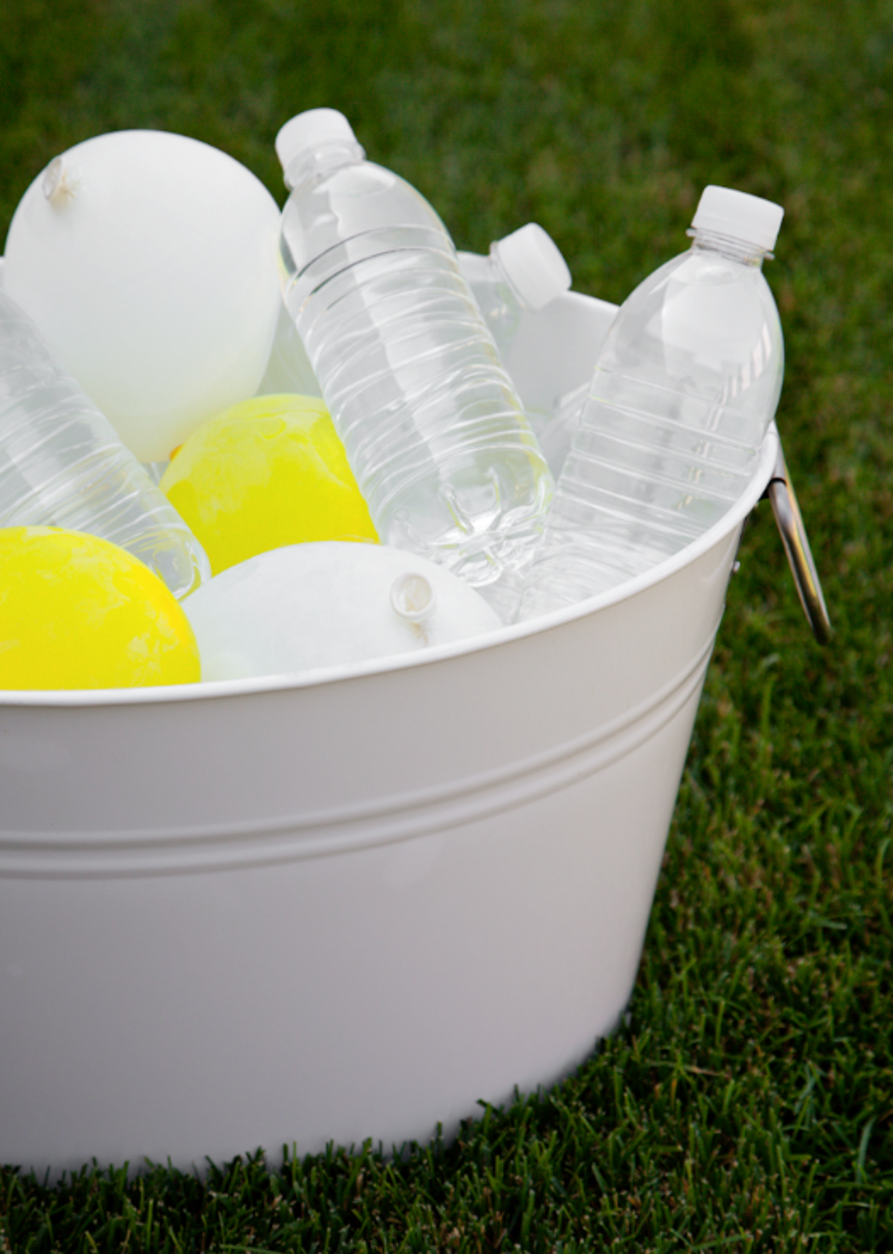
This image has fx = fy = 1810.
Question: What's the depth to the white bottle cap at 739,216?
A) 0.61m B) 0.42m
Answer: A)

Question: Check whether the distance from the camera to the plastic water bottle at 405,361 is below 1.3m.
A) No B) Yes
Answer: B)

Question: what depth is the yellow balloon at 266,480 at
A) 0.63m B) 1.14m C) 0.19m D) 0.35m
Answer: A)

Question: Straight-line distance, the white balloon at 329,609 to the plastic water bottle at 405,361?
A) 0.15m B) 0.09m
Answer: A)

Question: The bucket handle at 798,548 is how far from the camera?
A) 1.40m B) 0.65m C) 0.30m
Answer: B)

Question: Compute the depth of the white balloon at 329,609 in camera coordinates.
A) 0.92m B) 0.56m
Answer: B)

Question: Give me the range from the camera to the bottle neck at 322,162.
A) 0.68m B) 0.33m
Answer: A)

